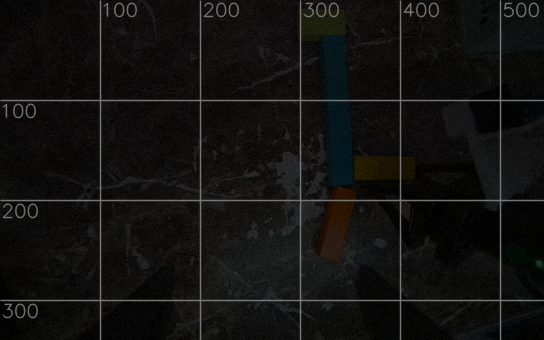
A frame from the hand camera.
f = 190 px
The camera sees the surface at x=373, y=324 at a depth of 8 cm.
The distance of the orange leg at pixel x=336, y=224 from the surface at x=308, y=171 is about 7 cm.
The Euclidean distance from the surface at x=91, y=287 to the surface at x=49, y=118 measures 19 cm.
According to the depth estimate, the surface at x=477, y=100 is 15 cm from the camera.
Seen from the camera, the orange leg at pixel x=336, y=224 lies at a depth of 25 cm.
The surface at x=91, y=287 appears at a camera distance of 22 cm.
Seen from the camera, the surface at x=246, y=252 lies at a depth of 24 cm.
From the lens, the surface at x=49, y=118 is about 21 cm away.
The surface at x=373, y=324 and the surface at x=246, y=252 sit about 18 cm from each other.
